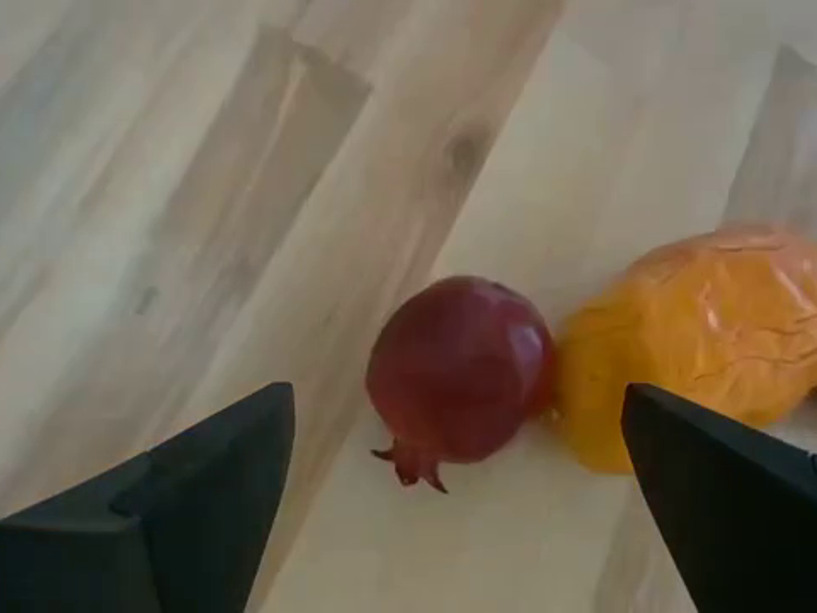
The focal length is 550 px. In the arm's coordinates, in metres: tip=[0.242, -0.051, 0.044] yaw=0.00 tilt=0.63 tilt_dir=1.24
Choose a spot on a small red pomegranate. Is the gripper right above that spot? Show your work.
Small red pomegranate: pixel (458, 375)
Going straight down, the gripper lands at: (446, 414)
Offset right in the image: about 0.003 m
Offset up in the image: about 0.009 m
Image right, in the arm's axes = (cos(yaw), sin(yaw)) = (cos(0.00), sin(0.00)) = (1.000, 0.000)
Image up, in the arm's axes = (-sin(yaw), cos(yaw)) = (0.000, 1.000)
Move = offset right * image right + offset up * image up = 0.003 * (1.000, 0.000) + 0.009 * (0.000, 1.000) = (0.003, 0.009) m
Goal = tip + move = (0.242, -0.051) + (0.003, 0.009) = (0.245, -0.042) m
Length of the move = sqrt(0.003^2 + 0.009^2) = 0.009 m
Lined up (within 0.02 m)? 0.009 < 0.02, so yes
